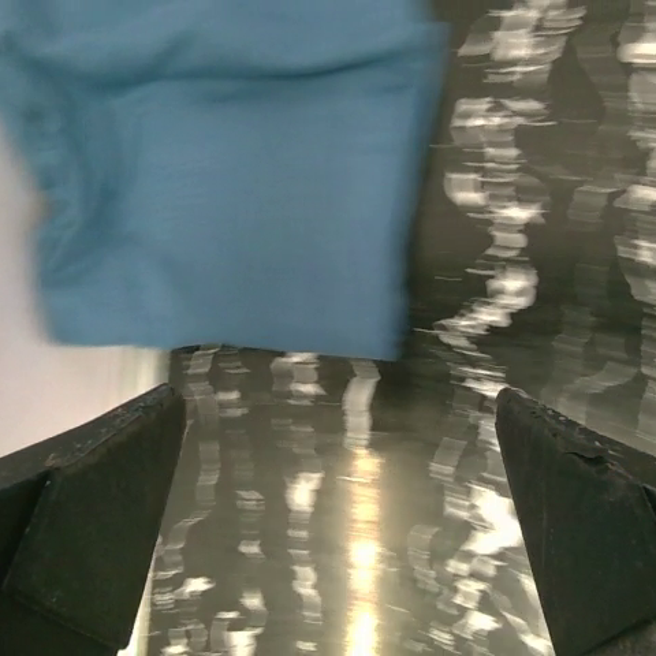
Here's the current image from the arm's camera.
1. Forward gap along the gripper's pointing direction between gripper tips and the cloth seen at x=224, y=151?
Roughly 0.207 meters.
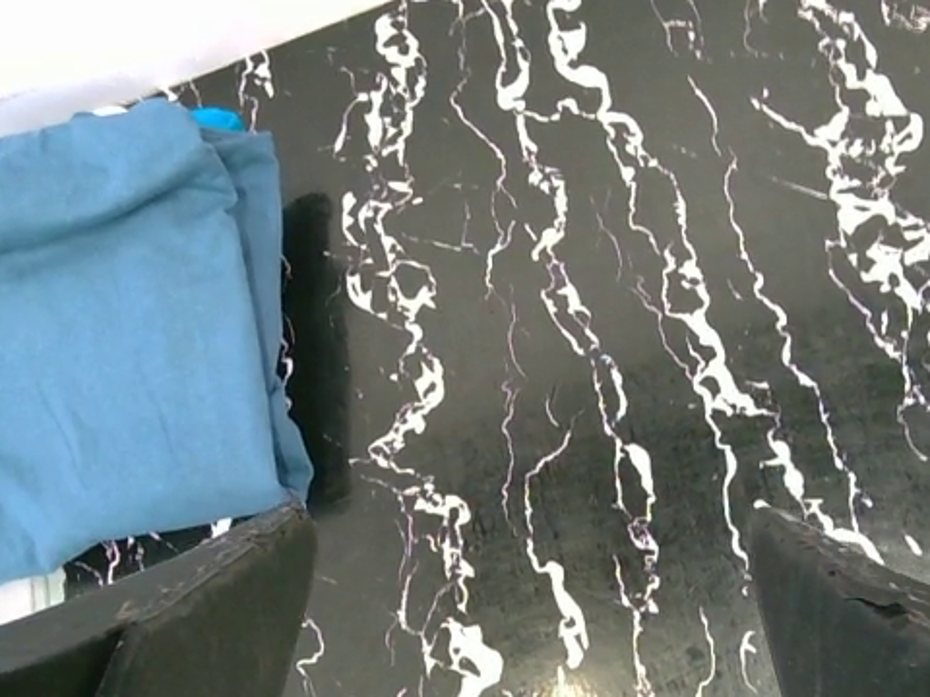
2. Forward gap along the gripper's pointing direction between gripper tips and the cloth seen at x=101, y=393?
Roughly 0.185 meters.
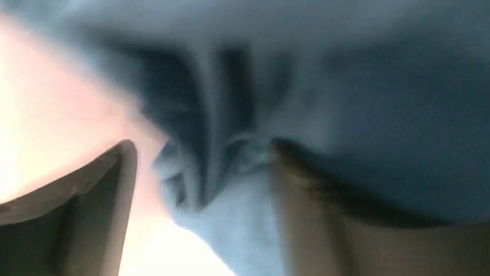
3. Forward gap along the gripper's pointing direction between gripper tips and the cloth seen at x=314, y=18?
Roughly 0.018 meters.
